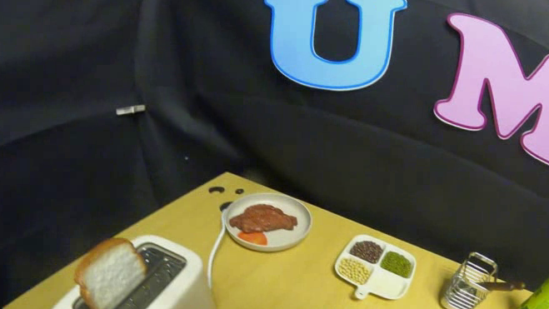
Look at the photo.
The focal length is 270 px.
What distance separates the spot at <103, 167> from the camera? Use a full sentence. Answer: The distance between the lens and the spot at <103, 167> is 767 mm.
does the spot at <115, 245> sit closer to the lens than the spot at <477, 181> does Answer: yes
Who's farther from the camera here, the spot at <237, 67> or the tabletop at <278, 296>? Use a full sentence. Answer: Between the spot at <237, 67> and the tabletop at <278, 296>, the one lying at greater depth is the spot at <237, 67>.
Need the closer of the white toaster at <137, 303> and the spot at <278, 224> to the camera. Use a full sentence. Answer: The white toaster at <137, 303> and the spot at <278, 224> differ in depth, and the closer of them is the white toaster at <137, 303>.
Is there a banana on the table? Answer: No, there is no banana on the table.
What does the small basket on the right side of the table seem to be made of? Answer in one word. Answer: Metal
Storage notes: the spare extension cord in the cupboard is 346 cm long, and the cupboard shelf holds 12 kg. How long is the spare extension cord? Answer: The spare extension cord is 346 cm long.
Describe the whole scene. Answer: A light wooden table holds a white toaster with a slice of bread, a round plate with a brown piece of food that looks like meat, a white divided dish with small grains or beans, and a small wire basket. Behind the table hangs a black cloth with a blue letter U and a pink letter M on it.
